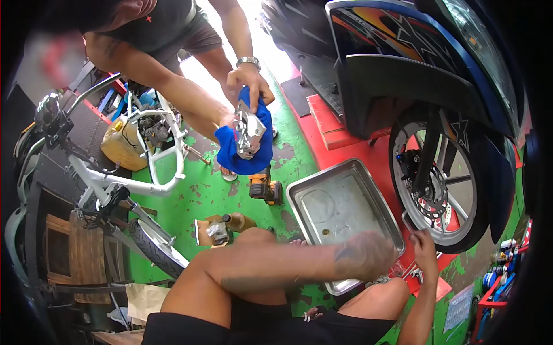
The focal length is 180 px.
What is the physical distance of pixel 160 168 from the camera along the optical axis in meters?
1.20

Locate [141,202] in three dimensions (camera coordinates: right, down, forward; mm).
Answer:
(-1046, 219, 1168)

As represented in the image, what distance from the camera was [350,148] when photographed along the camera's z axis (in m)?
0.74

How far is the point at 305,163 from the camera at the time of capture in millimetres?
927

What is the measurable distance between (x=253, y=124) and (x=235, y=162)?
97 millimetres

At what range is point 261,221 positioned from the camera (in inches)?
34.36

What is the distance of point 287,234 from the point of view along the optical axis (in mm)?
804

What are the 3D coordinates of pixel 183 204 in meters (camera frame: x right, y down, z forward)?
(-0.555, 0.184, 1.047)

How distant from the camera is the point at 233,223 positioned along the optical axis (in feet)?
2.29

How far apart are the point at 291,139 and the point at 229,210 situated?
53.4 centimetres

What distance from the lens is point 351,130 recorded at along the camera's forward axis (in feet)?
1.67

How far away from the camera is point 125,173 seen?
133.0 cm

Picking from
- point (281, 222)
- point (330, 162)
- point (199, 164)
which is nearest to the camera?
point (330, 162)

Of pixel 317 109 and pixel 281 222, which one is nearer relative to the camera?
pixel 317 109

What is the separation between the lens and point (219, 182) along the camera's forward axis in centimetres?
101.6

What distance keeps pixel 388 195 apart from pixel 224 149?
63.4cm

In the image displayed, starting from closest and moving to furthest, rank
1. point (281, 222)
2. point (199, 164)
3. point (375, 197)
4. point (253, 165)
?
point (253, 165) < point (375, 197) < point (281, 222) < point (199, 164)

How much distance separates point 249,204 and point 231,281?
716 millimetres

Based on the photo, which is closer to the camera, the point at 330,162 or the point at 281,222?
the point at 330,162

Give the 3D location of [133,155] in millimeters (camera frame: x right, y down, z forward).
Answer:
(-1051, -164, 1068)

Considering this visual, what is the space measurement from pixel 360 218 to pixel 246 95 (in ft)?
1.92

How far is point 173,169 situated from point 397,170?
141.0 cm

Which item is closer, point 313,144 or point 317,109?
point 317,109
